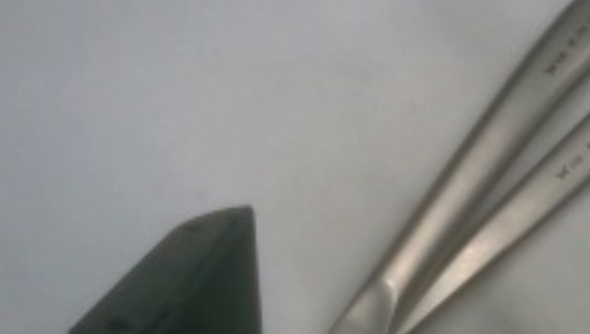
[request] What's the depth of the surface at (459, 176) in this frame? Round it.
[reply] 15 centimetres.
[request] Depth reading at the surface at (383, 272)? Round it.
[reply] 15 centimetres.
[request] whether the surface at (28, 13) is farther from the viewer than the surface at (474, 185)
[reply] Yes.
